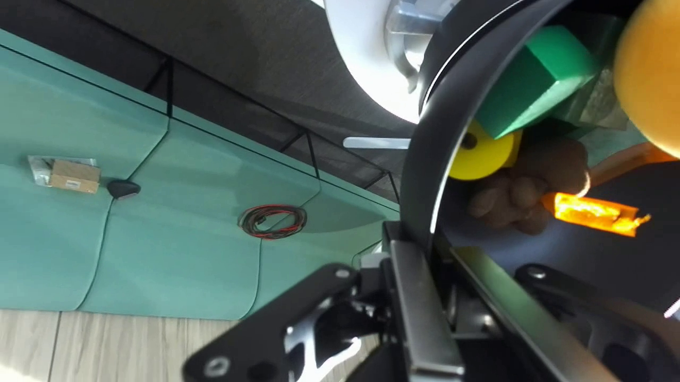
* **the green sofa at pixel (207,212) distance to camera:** 1.8 m.
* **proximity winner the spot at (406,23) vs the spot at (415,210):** The spot at (415,210).
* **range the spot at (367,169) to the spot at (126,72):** 1.4 m.
